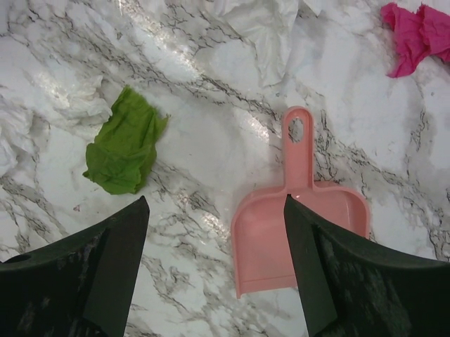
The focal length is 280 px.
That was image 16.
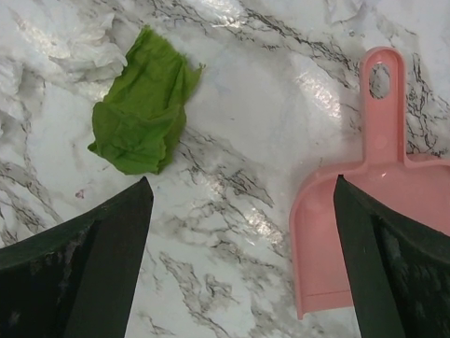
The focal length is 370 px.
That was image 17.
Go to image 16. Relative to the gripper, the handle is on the right.
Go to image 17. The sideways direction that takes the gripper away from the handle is left.
